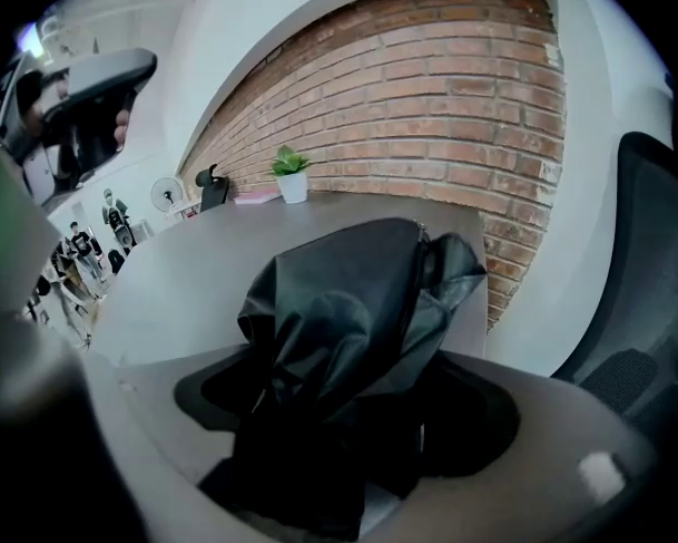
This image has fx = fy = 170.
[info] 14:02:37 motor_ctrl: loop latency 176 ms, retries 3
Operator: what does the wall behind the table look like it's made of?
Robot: the arched part looks like reddish brick.
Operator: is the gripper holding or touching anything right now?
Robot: hard to tell from this view
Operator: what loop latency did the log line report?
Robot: it reported a loop latency of 176 ms.
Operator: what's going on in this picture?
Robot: a wide-angle view of a grey table with a black bag-like item on it, a small potted plant further back, a brick wall behind and an office-like room off to the left.
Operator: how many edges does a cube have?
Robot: a cube has 12 edges.
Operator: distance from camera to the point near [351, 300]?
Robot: 8.4cm
